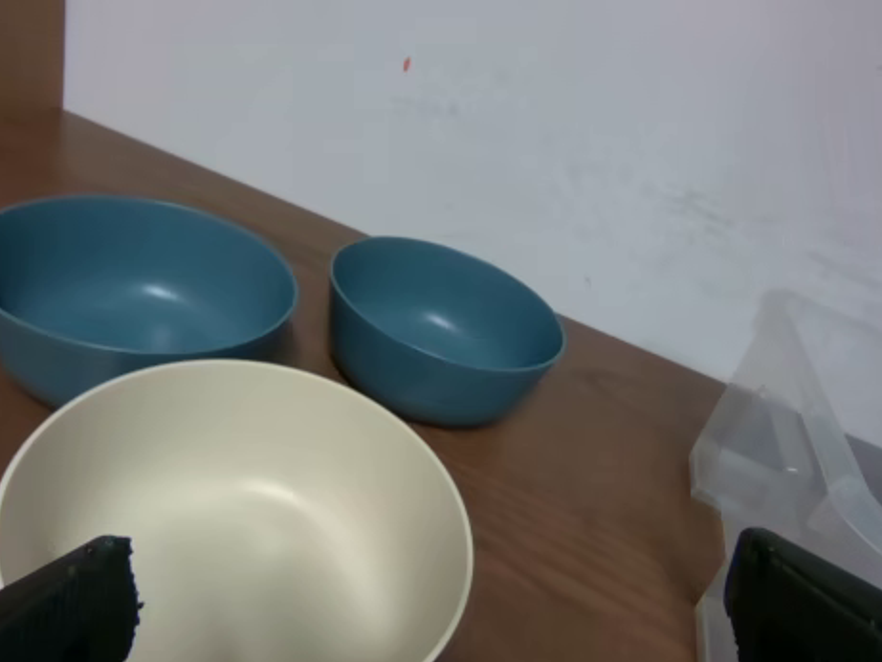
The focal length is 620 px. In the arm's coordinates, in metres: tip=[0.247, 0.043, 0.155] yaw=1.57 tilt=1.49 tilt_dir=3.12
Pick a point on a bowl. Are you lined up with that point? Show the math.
Bowl: at (119, 284)
Going straight down, the gripper lands: below the image
Gap right in the image ≈ -0.156 m
Gap up in the image ≈ 0.306 m
Image right, in the arm's axes = (cos(yaw), sin(yaw)) = (cos(1.57), sin(1.57)) = (0.001, 1.000)
Image up, in the arm's axes = (-sin(yaw), cos(yaw)) = (-1.000, 0.001)
Move = gap right · image right + gap up · image up = -0.156 · (0.001, 1.000) + 0.306 · (-1.000, 0.001) = (-0.306, -0.156) m
New position = tip + move = (0.247, 0.043) + (-0.306, -0.156) = (-0.059, -0.113) m
Length of the move = √((-0.306)² + (-0.156)²) = 0.343 m
Lined up (within 0.02 m)? 0.343 ≥ 0.02, so no
